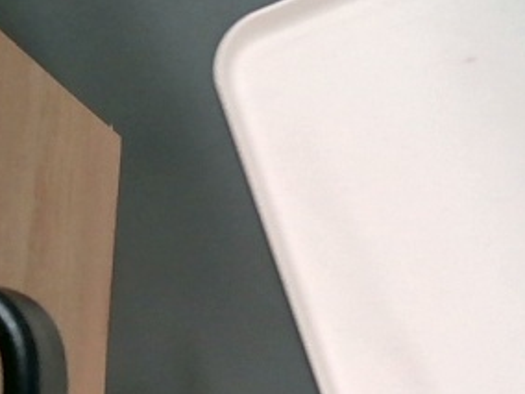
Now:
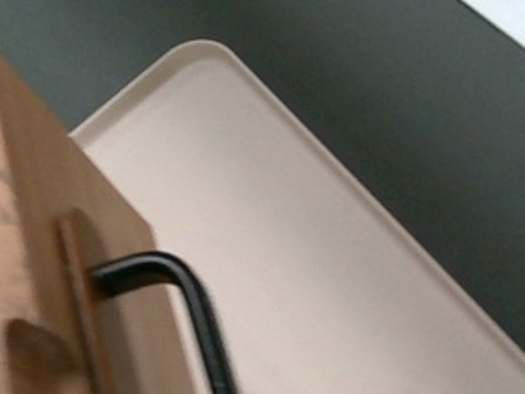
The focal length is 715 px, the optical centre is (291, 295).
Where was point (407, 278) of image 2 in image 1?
out of view
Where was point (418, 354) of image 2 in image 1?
out of view
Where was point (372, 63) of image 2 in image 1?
out of view
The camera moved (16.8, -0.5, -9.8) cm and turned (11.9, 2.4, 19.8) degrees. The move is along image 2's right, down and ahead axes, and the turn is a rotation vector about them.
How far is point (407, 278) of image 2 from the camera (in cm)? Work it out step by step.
In image 1: out of view, so can't triangulate
Estimated depth ~ 46.8 cm
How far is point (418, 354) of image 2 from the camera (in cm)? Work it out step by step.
In image 1: out of view, so can't triangulate
Estimated depth ~ 45.4 cm
